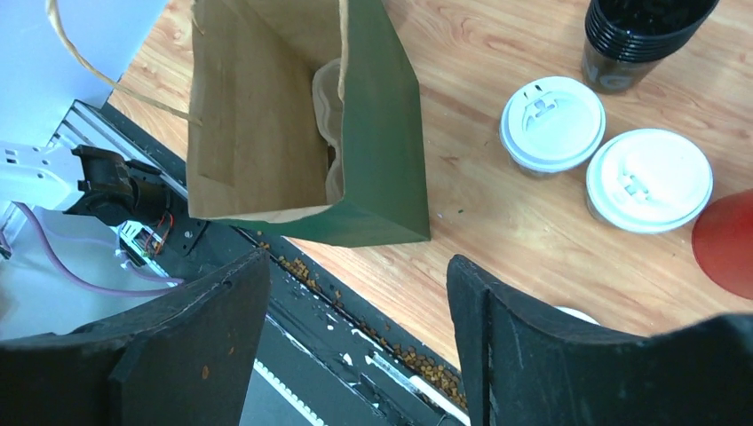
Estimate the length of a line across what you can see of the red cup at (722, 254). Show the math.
Real size ≈ 8.6 cm
Endpoints: (722, 198), (722, 287)
Size in the image = 287 − 198 = 89 px
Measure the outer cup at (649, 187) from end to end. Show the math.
Real size ≈ 8.9 cm
Endpoints: (649, 129), (649, 233)
Size in the image = 233 − 129 = 104 px
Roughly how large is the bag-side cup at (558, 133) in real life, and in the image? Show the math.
Real size ≈ 8.9 cm
Endpoints: (526, 84), (579, 164)
Size in the image = √((579 − 526)² + (164 − 84)²) = 96 px
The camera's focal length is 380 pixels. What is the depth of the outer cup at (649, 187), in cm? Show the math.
Depth = focal length × real size / size in the image = 380 × 8.9 / 104 = 32.5 cm
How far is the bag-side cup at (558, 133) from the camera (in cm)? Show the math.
Depth = focal length × real size / size in the image = 380 × 8.9 / 96 = 35.2 cm
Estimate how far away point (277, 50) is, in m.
0.384
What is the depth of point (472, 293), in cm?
10.4
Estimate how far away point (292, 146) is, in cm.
39.0
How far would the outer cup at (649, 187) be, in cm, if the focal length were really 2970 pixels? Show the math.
Depth = focal length × real size / size in the image = 2970 × 8.9 / 104 = 254.2 cm
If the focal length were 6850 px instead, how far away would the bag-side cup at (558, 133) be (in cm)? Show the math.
Depth = focal length × real size / size in the image = 6850 × 8.9 / 96 = 635.1 cm
